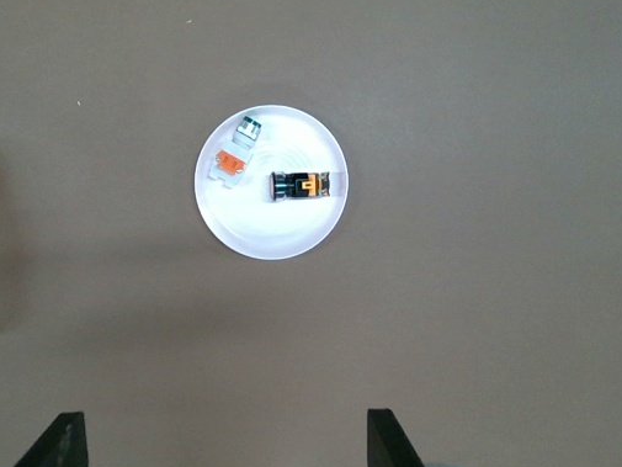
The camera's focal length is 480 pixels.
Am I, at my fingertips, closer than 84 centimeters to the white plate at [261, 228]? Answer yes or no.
Yes
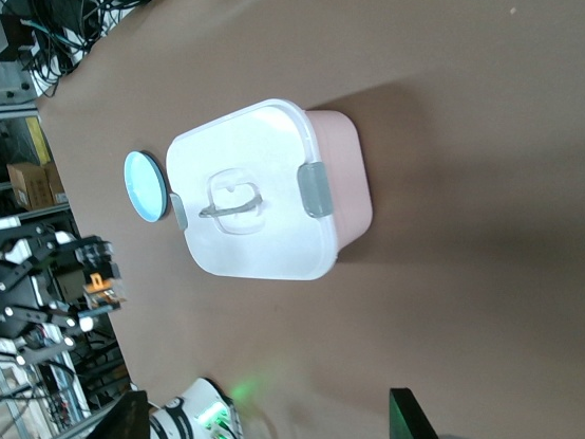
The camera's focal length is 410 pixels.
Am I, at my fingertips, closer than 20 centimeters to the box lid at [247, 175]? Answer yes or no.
No
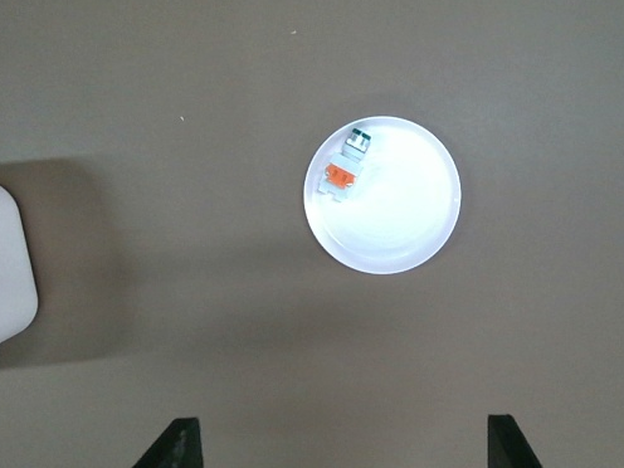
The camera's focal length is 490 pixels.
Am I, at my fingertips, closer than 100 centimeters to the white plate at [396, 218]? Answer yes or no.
Yes
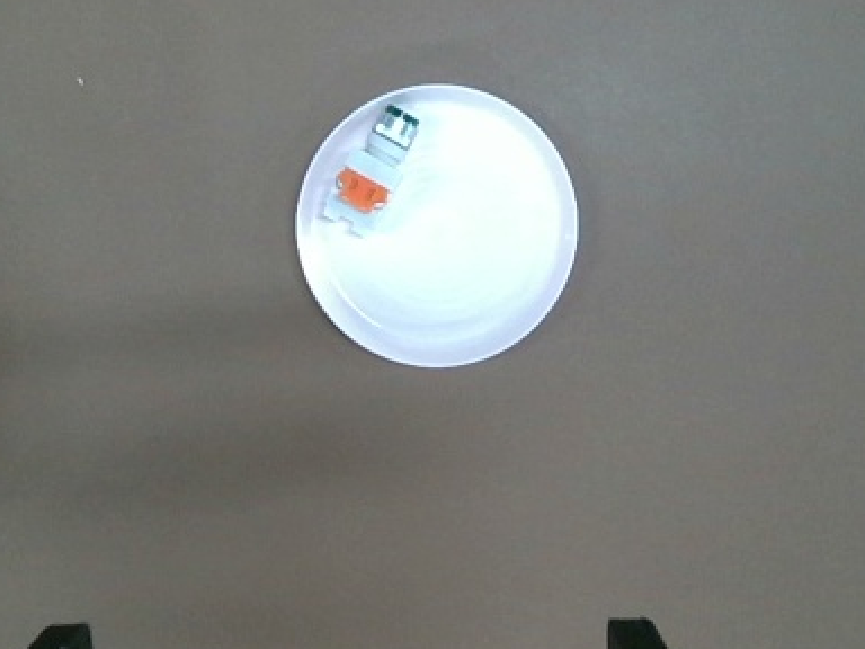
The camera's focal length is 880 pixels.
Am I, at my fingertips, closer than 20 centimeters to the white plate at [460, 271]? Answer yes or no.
No
